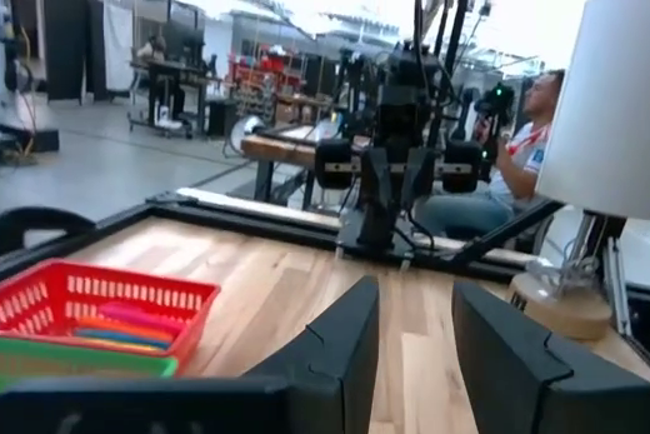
Question: Relative to the gripper, where exactly is the red basket located at (35, 304): left/right, above/below, ahead/behind, in centimetres? Positive means right and up and forward.
Answer: -31.5, -12.5, 20.6

Question: Which way, and how far, should the hand shift sideways to be centered on the green basket located at (18, 360), in centimetres? Use signs: + is right.
Answer: -24.7

Question: What's the forward offset of the green basket located at (18, 360) from the fingertips along the tool axis, in centimetres?
Answer: 11.6

